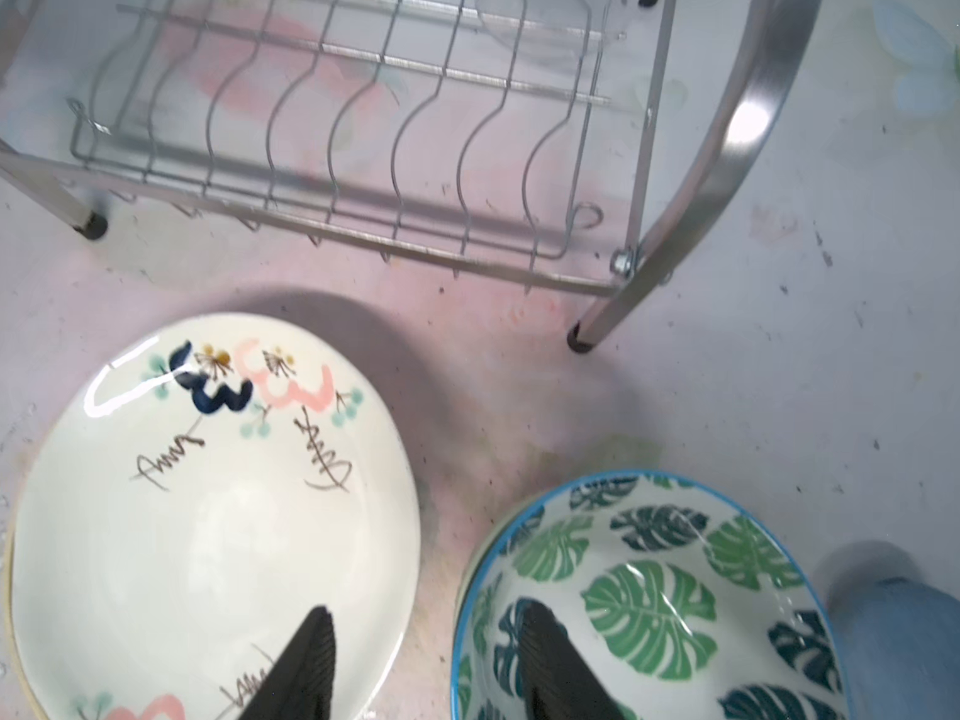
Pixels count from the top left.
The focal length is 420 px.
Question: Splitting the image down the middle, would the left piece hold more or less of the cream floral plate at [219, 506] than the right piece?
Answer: more

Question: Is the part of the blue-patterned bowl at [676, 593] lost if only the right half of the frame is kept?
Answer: no

